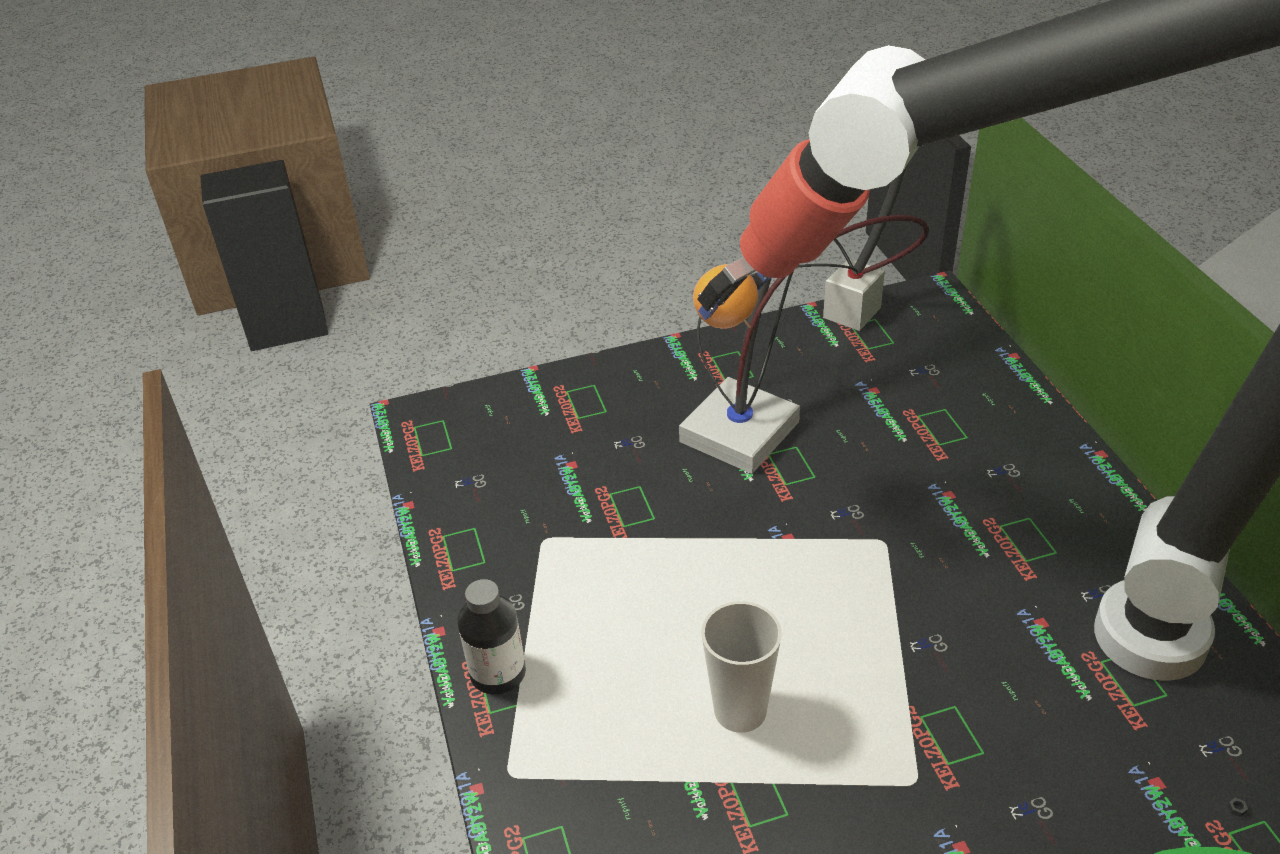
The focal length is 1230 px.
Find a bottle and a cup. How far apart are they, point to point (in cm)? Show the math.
Bottle: pixel (491, 639), depth ≈ 111.4 cm
Cup: pixel (735, 680), depth ≈ 105.9 cm
Offset in the image plane ≈ 21.9 cm
Depth offset = 111.4 - 105.9 = 5.5 cm
Distance = √(offset in the image plane² + depth offset²) = √(21.9² + 5.5²) = 22.6 cm
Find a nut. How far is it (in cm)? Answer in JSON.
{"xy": [1240, 805], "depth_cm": 104.4}
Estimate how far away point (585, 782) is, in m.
1.093
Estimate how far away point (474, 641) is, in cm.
111.7
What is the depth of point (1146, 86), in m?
3.268
